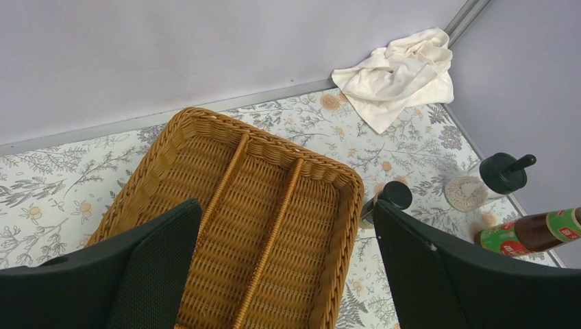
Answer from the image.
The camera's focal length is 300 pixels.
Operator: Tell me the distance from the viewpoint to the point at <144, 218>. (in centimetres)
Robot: Looks like 39.5 cm.
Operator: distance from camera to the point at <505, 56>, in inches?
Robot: Its depth is about 22.5 in.
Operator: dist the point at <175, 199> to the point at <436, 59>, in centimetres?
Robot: roughly 57.8 cm
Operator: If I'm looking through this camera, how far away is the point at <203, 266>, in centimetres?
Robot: That's 38.8 cm.
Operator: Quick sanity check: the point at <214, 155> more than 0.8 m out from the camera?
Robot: No
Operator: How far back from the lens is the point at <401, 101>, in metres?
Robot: Somewhere near 0.555 m.
